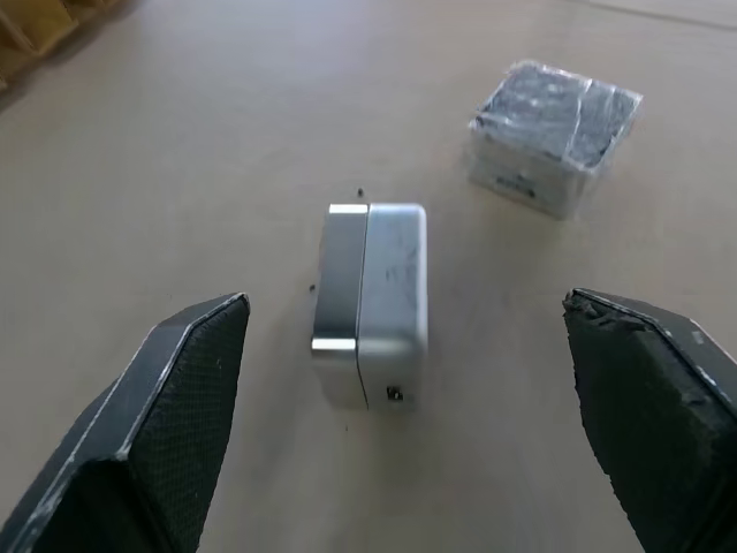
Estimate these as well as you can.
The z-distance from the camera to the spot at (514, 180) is 14.6 cm.
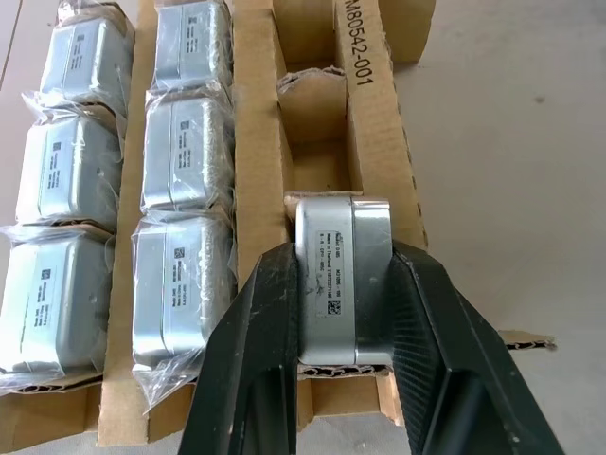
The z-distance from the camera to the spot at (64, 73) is 13.8 cm.
